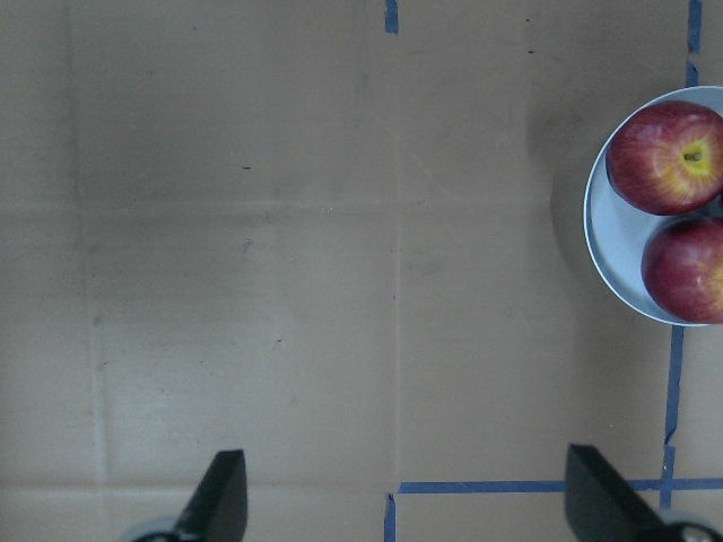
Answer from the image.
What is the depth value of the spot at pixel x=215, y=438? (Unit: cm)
Roughly 44.0 centimeters.
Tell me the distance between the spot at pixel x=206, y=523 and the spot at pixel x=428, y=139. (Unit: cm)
Roughly 35.2 centimeters.
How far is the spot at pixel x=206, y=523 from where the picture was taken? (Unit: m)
Roughly 0.112 meters.
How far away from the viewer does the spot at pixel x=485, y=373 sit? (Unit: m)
Roughly 0.436 meters.
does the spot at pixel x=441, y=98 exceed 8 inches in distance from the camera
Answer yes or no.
Yes.
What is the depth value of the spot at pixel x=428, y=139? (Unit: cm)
Roughly 41.4 centimeters.
